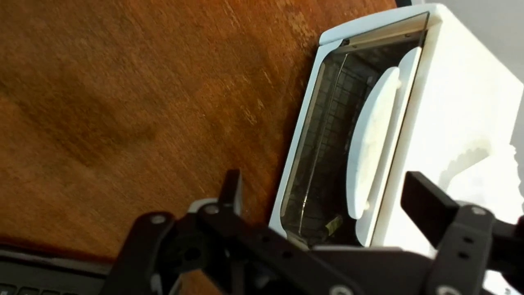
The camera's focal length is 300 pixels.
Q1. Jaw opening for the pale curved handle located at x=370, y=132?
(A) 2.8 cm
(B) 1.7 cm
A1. A

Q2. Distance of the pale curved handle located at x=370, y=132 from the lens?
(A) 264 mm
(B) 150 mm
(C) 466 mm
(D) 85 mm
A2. A

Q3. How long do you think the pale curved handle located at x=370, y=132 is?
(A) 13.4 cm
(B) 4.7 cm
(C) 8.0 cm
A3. A

